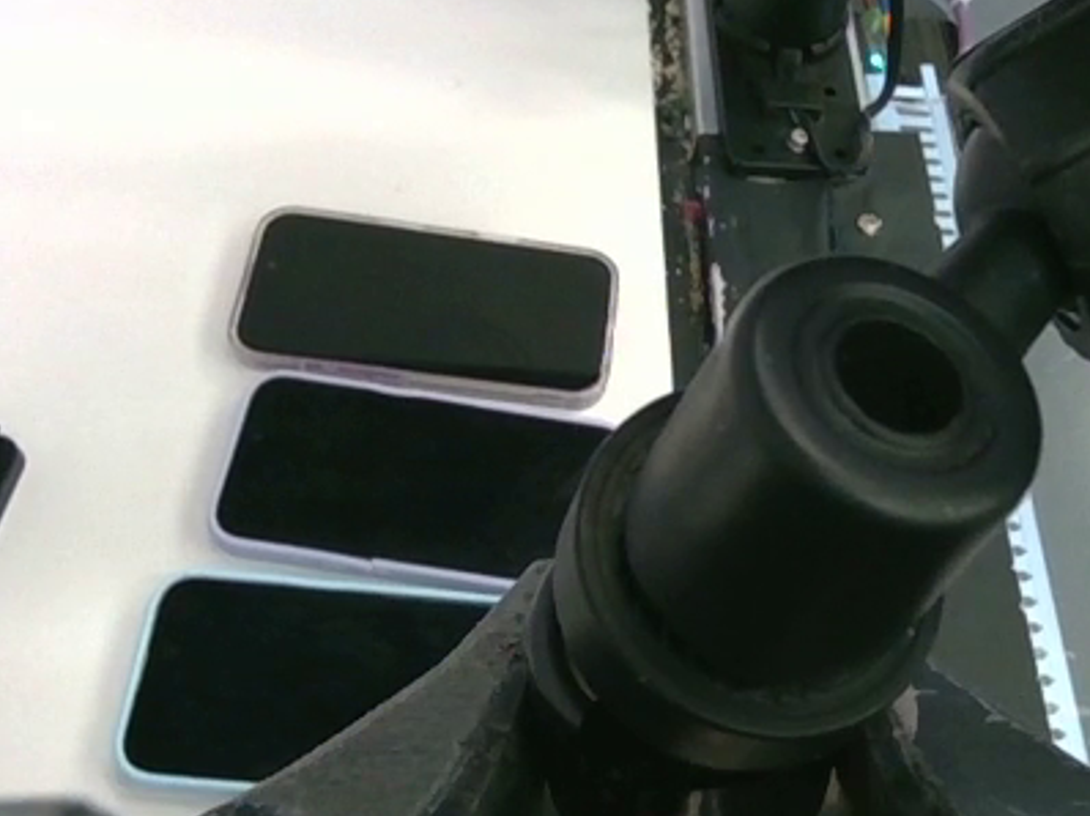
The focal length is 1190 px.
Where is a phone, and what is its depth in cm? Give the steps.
Pixel: (395, 302)
Opposite edges: (248, 281), (608, 333)
Span in the image = sqrt((608 - 248)^2 + (333 - 281)^2) = 364 px
Real span ≈ 14.7 cm
Distance = focal length * real span / span in the image = 1190 * 14.7 / 364 = 48.1 cm
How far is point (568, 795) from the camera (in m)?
0.113
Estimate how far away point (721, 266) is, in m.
0.530
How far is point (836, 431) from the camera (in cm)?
8.2
